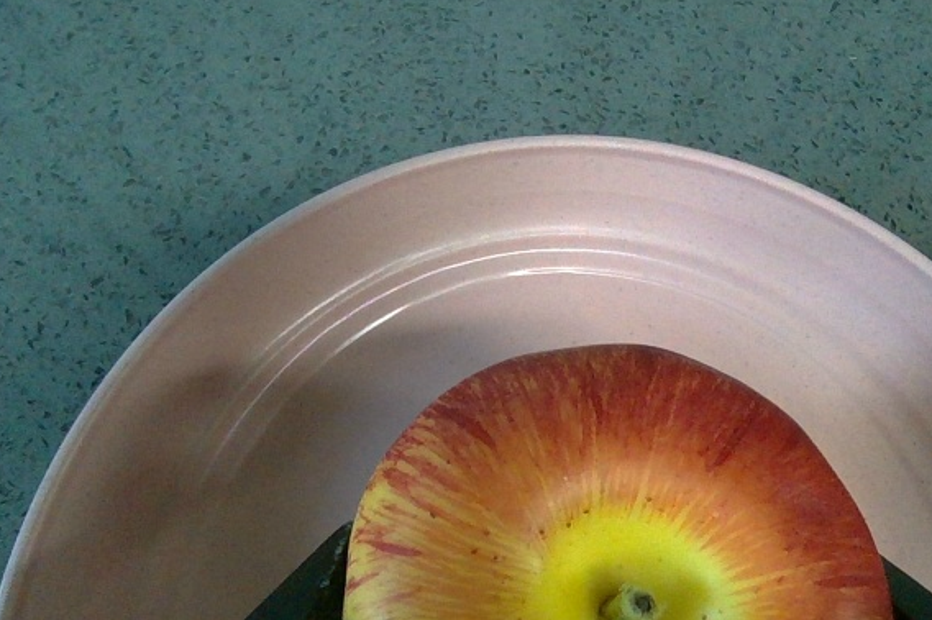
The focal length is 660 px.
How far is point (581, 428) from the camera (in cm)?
7.6
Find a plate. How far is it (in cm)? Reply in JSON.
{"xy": [322, 355], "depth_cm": 13.8}
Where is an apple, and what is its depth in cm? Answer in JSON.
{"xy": [616, 566], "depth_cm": 7.2}
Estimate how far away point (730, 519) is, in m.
0.07
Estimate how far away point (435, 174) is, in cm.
13.9
